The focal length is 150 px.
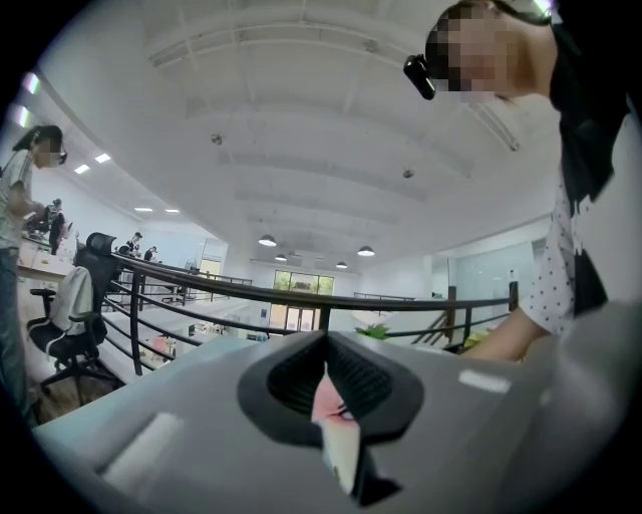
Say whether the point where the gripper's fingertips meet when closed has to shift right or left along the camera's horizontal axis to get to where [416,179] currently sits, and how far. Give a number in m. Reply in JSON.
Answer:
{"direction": "right", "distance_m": 2.286}

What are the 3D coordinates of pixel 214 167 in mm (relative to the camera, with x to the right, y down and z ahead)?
(-2772, -2239, 2997)

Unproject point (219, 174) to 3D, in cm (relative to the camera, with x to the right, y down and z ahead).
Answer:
(-282.0, -219.7, 329.9)

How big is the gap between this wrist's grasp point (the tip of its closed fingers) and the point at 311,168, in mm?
3907

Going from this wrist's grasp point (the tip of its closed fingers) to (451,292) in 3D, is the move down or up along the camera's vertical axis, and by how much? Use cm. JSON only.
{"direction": "down", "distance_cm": 79.6}

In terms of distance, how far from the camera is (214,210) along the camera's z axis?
3670mm

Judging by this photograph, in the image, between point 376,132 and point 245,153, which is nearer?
point 376,132

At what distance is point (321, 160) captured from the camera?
3.11m

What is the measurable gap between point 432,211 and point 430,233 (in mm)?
637

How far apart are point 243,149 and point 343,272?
5.95 meters

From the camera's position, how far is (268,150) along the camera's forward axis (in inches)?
112.27

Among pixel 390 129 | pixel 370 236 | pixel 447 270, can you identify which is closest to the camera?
pixel 390 129

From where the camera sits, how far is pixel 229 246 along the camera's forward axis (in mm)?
5139

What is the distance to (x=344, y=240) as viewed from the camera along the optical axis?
671.0 centimetres

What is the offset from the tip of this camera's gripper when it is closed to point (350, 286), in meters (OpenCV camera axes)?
(1.219, 1.379, 6.743)

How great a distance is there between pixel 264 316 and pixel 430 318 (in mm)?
7723

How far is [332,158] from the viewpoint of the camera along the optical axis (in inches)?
118.67

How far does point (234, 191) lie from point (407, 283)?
6.50m

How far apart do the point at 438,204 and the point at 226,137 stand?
540.1 centimetres

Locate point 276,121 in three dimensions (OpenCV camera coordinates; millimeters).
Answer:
(-869, -2441, 2154)

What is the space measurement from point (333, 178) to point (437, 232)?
122.80 inches

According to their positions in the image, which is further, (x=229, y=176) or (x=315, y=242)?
(x=315, y=242)

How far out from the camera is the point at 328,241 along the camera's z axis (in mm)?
6850

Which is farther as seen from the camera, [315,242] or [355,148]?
[315,242]

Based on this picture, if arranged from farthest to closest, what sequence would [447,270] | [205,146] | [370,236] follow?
[370,236], [447,270], [205,146]

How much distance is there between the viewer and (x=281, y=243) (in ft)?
22.84

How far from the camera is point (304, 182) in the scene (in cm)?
388.0
